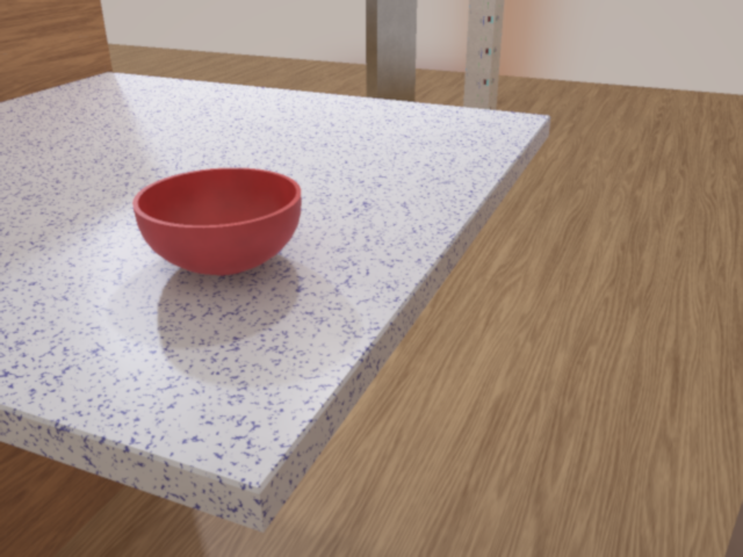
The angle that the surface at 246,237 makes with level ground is 85 degrees.
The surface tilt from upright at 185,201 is 18 degrees.
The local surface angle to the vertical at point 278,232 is 10 degrees.
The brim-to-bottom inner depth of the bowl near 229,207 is 5.4 cm.
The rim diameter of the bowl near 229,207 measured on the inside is 11.9 cm.
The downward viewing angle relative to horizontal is 28 degrees.
